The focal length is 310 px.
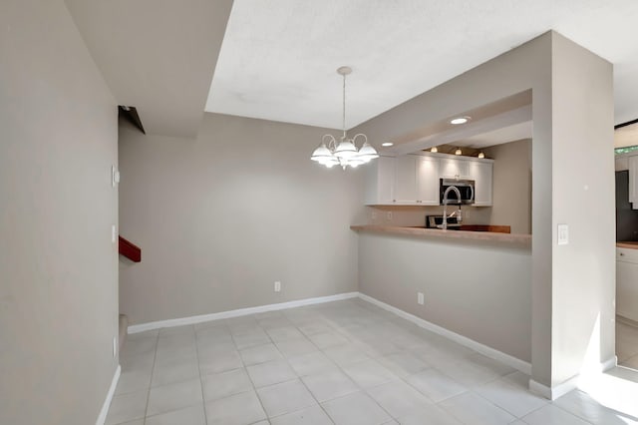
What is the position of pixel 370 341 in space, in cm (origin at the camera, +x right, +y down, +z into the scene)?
(53, 133, 316)

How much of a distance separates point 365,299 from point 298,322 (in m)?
1.30

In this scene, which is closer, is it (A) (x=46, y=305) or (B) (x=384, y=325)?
(A) (x=46, y=305)

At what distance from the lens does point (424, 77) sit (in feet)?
9.36

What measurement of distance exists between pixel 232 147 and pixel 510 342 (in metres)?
3.64

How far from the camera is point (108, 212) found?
2203 mm

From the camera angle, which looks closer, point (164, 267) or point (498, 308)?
point (498, 308)

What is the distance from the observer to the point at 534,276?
228 cm

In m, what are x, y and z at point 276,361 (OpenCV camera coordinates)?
(-0.38, 1.34, 2.75)

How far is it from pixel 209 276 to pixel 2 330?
10.0ft

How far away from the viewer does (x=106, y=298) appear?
2.12 metres

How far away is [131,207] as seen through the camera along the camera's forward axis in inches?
136

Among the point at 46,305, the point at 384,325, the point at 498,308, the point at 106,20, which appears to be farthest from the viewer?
the point at 384,325

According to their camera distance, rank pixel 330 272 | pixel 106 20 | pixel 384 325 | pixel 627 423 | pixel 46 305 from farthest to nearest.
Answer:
pixel 330 272
pixel 384 325
pixel 627 423
pixel 106 20
pixel 46 305

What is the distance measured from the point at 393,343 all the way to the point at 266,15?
3.05m

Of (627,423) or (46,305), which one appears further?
(627,423)

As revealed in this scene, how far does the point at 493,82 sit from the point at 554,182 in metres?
0.95

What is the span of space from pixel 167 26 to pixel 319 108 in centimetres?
243

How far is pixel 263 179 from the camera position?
4133 mm

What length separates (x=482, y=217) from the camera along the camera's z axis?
606 cm

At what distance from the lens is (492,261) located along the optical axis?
2826 mm

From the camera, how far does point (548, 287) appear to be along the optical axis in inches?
85.9

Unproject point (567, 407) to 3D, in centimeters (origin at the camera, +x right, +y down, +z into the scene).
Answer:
(169, 132, 208)
